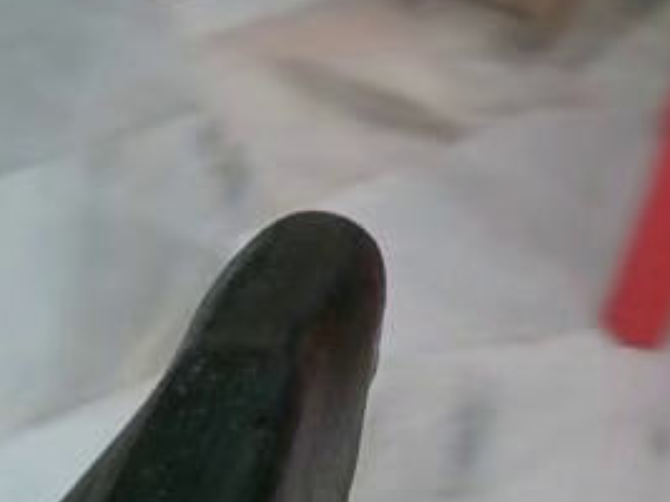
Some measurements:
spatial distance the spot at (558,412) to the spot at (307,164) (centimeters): 39.2
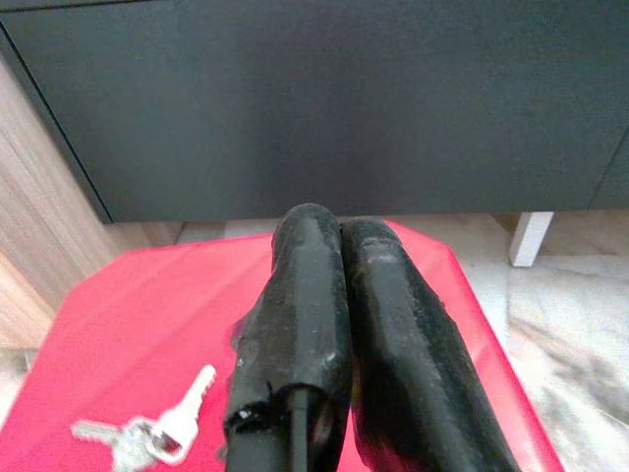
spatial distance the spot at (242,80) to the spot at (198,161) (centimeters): 14.4
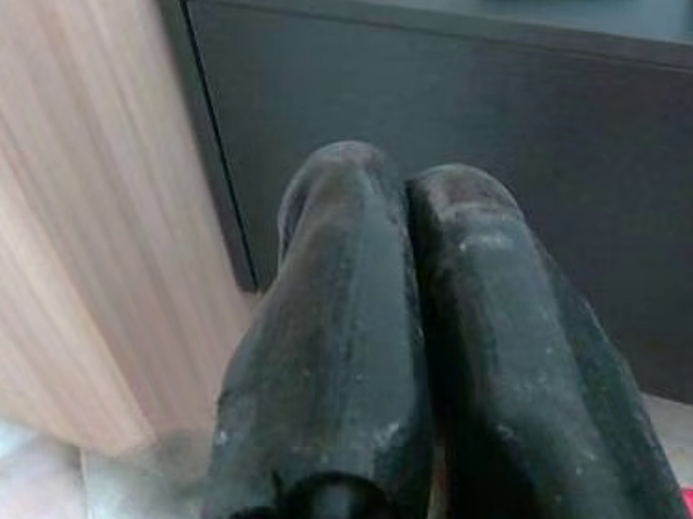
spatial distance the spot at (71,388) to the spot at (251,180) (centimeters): 25.8
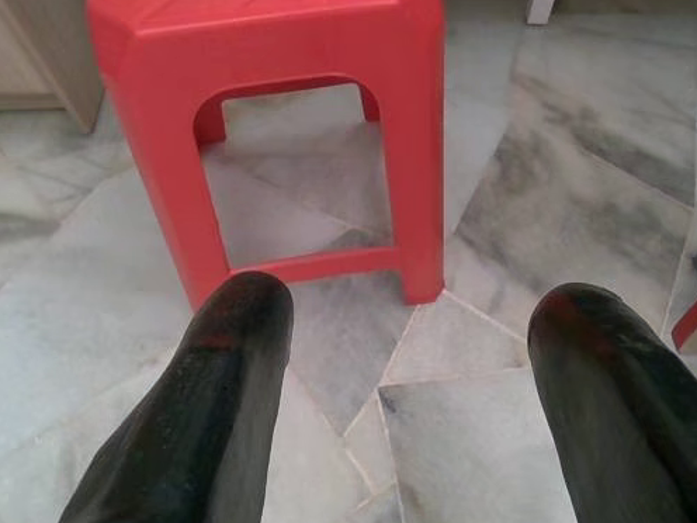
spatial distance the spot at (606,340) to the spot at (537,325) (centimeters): 2.4
